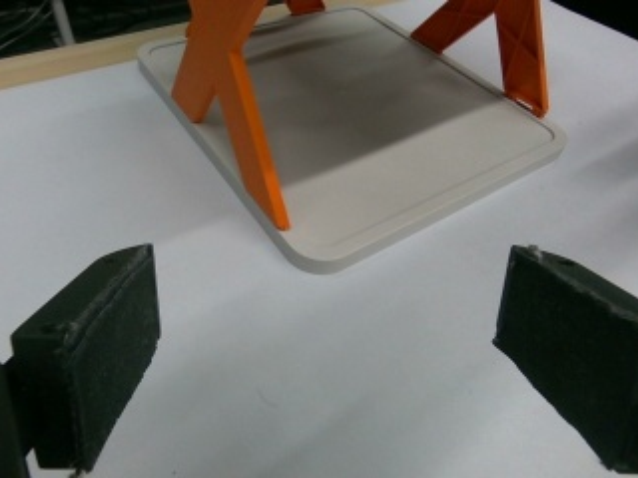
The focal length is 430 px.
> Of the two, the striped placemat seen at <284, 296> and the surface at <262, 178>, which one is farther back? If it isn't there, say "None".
None
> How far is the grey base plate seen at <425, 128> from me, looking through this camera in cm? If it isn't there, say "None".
31.9
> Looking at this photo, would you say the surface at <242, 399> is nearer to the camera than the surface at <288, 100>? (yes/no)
Yes.
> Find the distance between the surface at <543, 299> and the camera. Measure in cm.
8.7
